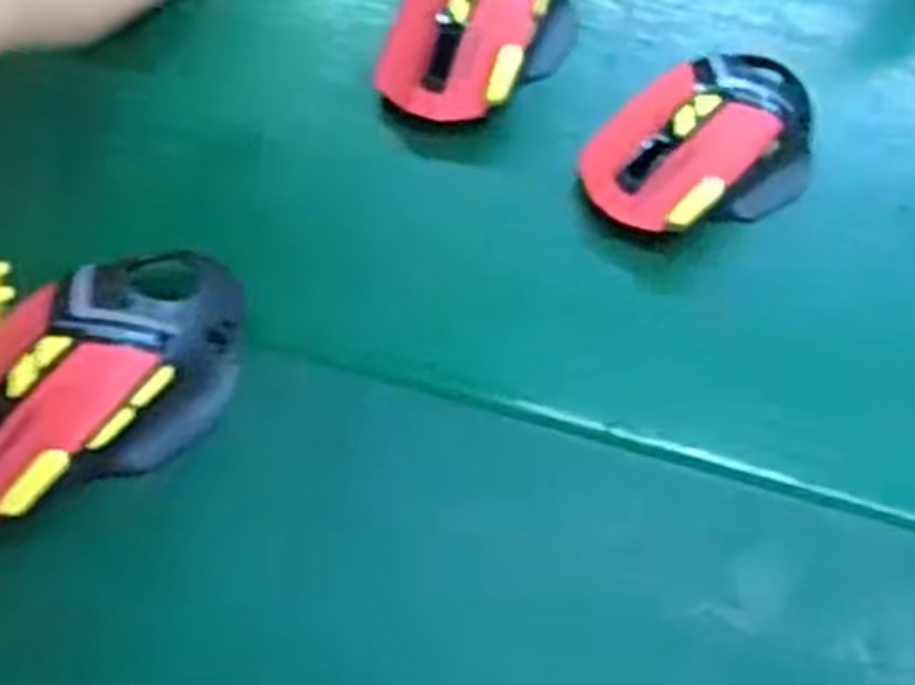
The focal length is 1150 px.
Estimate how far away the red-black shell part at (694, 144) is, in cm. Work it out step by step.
Endpoints: (580, 151), (810, 150)
True size: about 9.9 cm
Size in pixels = sqrt((810 - 580)^2 + (151 - 150)^2) = 230 px
Distance = focal length * true size / size in pixels = 1150 * 9.9 / 230 = 49.5 cm
